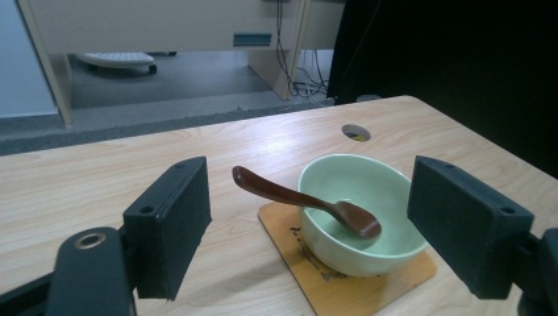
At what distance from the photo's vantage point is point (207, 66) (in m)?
2.00

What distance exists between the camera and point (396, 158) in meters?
0.43

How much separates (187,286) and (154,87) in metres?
1.65

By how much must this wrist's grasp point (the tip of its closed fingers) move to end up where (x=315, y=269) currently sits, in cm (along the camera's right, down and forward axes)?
(2.2, 9.4, 14.5)

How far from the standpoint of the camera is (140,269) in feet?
0.22

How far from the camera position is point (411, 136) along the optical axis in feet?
1.61

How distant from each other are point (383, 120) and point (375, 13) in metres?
1.00

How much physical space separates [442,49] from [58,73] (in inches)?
67.64

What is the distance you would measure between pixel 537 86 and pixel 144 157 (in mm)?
1310

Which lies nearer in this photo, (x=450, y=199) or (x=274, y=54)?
(x=450, y=199)

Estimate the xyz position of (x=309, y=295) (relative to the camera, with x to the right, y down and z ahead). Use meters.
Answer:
(0.025, 0.115, 0.238)

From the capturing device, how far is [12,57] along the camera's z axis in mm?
1039

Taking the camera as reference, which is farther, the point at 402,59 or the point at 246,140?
the point at 402,59

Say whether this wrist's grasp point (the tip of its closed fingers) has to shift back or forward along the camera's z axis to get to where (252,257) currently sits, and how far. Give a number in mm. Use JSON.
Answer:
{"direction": "forward", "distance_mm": 148}

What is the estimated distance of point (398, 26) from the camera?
1400 mm

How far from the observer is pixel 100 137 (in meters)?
1.25

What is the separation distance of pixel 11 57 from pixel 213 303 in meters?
1.32

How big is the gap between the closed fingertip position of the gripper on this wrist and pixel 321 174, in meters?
0.18

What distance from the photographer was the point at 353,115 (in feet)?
1.69

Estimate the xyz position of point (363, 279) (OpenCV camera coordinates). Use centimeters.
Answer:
(7.6, 11.1, 25.9)

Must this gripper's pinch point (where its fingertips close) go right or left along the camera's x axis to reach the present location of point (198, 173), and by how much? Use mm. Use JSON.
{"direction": "left", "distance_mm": 35}

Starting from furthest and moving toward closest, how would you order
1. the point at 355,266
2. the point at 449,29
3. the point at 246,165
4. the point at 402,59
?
the point at 402,59 > the point at 449,29 > the point at 246,165 > the point at 355,266

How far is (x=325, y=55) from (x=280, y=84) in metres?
0.44

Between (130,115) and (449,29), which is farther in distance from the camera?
(130,115)

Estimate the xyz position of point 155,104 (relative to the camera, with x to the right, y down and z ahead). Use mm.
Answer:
(-663, -284, 1522)

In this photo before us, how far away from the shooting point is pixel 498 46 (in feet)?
3.62

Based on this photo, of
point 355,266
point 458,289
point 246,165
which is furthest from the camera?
point 246,165
